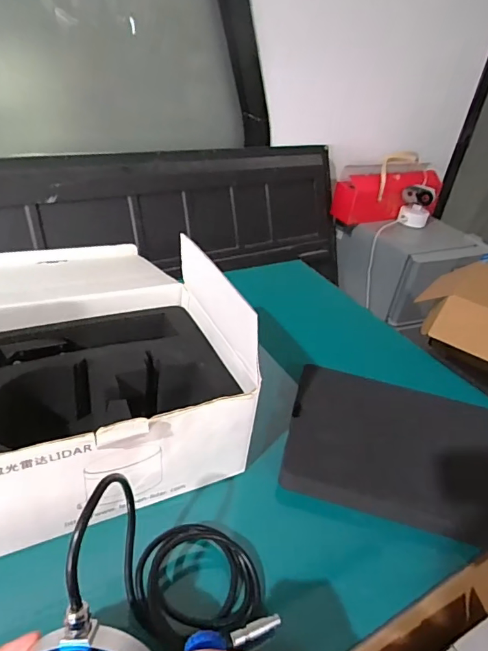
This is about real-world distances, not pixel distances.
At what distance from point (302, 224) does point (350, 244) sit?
6.33 inches

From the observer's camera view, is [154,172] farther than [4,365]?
Yes

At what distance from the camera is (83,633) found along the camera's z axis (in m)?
0.258

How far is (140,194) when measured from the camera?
102.1 cm

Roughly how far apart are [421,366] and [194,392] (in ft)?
1.328

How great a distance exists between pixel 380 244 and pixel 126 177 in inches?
26.96

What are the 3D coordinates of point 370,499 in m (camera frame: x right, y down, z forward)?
(0.137, 0.190, 0.486)

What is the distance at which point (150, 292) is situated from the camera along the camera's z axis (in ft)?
1.780

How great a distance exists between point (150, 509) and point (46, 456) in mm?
141

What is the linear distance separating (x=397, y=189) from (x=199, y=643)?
1264 millimetres

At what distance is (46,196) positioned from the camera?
0.908 metres

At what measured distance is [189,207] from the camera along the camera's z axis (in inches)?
43.60

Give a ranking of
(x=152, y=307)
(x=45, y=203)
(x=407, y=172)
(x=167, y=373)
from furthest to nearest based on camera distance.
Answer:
(x=407, y=172)
(x=45, y=203)
(x=152, y=307)
(x=167, y=373)

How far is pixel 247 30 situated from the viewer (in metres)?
1.144

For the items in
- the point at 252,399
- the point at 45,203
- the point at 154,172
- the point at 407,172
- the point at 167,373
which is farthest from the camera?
the point at 407,172

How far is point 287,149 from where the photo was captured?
50.85 inches

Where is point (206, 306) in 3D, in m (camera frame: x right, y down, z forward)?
(-0.042, -0.022, 0.504)

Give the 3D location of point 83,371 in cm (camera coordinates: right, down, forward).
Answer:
(-16.7, 4.8, 46.4)

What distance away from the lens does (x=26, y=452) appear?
0.333 meters

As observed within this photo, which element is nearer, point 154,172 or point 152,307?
point 152,307

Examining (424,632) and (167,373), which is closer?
(167,373)

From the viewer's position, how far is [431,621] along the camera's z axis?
742 millimetres

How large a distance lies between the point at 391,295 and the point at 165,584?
1.030m
